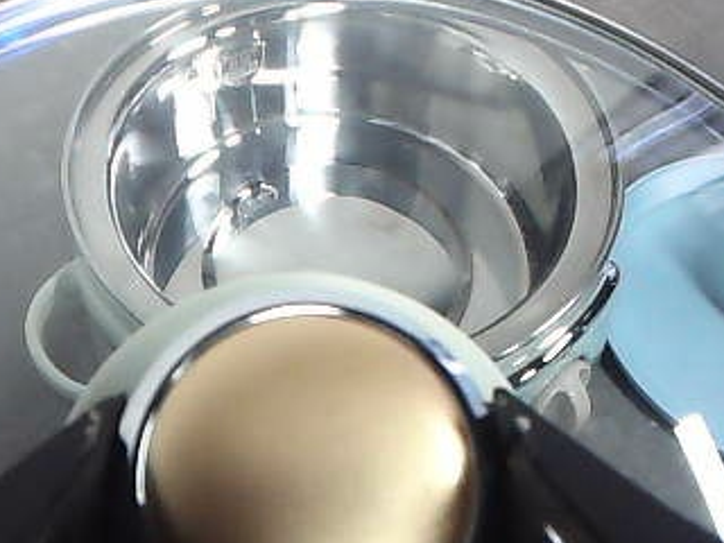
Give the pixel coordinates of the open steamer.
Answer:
(335, 159)

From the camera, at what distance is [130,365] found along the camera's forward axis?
0.415ft

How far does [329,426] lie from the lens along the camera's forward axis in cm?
10.9

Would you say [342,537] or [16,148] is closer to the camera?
[342,537]

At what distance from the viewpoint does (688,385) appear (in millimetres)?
525

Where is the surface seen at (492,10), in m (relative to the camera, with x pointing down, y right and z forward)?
(-0.052, 0.026, 0.202)

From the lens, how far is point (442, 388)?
11.5cm

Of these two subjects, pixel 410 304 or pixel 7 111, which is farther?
pixel 7 111

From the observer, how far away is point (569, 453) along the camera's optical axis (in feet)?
0.37

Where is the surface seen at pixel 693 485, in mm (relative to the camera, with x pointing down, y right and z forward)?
(100, 156, 502)

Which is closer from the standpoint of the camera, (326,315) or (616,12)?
(326,315)

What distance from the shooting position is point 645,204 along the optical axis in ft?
1.79

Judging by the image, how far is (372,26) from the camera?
206 millimetres

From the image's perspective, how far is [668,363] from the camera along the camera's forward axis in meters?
0.53

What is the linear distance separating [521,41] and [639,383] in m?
0.34

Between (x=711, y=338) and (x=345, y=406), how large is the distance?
468 millimetres

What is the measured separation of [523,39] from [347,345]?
112 mm

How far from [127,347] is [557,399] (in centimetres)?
30.2
